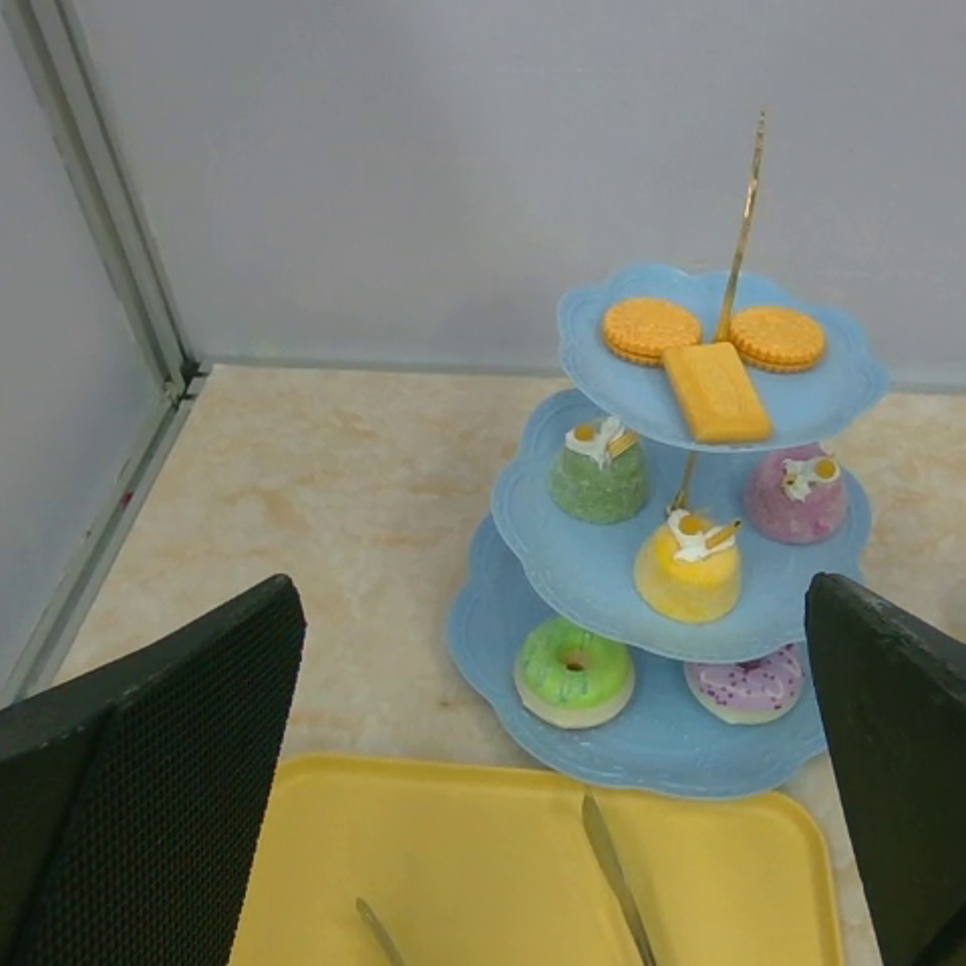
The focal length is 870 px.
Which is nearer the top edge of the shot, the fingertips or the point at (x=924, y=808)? the fingertips
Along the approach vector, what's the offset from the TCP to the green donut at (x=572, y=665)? 16.1 centimeters
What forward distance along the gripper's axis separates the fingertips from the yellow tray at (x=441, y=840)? 6.9 centimeters
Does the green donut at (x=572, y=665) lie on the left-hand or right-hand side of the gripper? right
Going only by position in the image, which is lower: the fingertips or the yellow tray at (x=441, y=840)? the yellow tray at (x=441, y=840)
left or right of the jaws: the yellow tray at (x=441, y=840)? left
